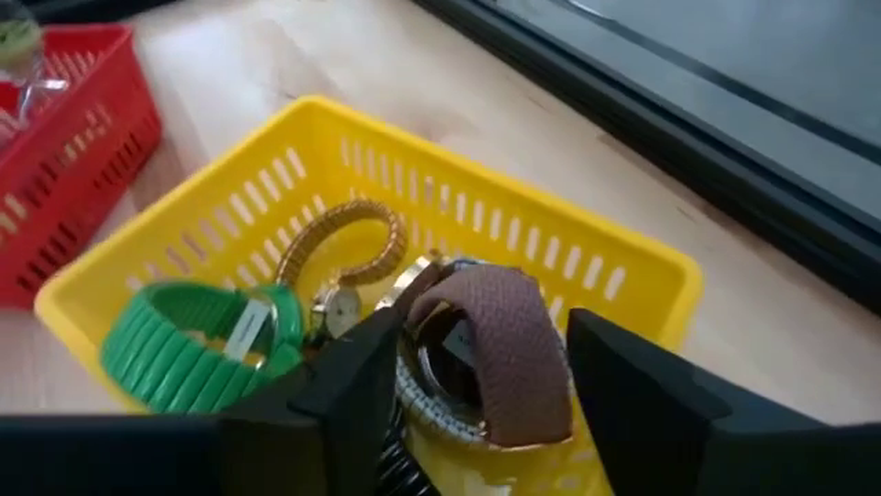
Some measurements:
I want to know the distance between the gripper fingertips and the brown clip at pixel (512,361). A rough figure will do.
approximately 1 cm
